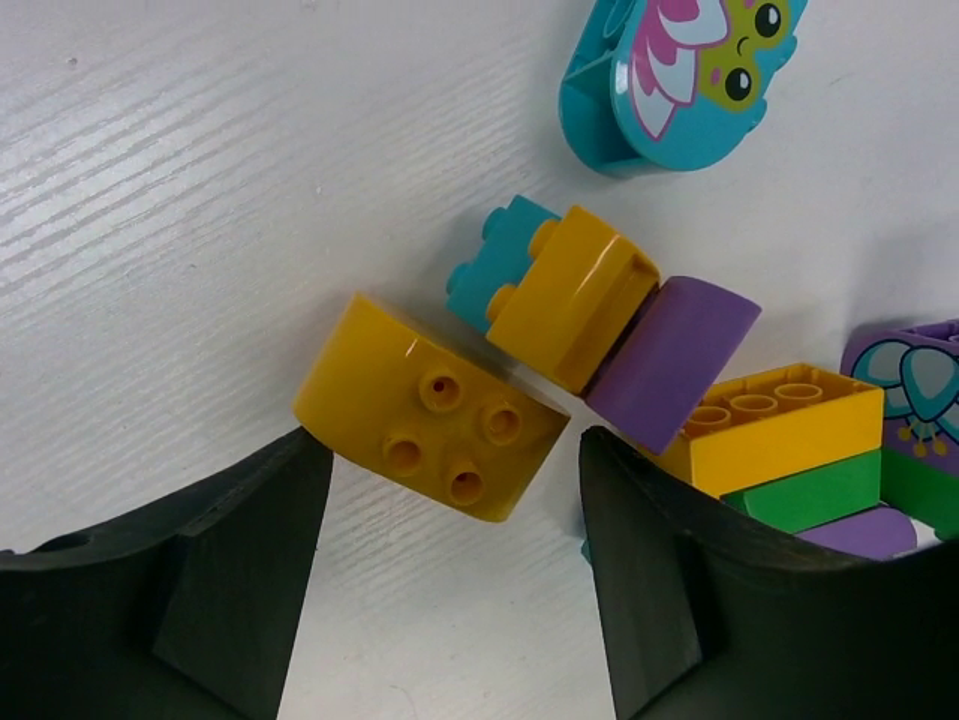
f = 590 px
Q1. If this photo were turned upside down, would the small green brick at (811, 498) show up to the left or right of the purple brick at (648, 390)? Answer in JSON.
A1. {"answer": "left"}

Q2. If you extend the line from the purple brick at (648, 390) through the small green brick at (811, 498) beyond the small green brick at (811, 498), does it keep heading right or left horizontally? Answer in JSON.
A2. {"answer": "right"}

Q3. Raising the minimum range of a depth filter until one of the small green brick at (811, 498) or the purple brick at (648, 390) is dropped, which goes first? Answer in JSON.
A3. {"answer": "the purple brick"}

